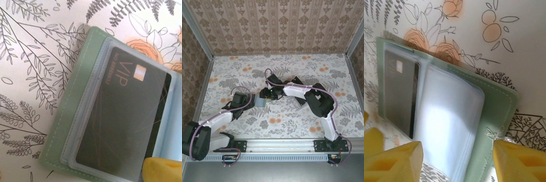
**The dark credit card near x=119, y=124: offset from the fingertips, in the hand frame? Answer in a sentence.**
In gripper coordinates, the offset from the fingertips to the dark credit card near x=119, y=124 is 3.3cm right, 0.8cm up and 2.9cm forward.

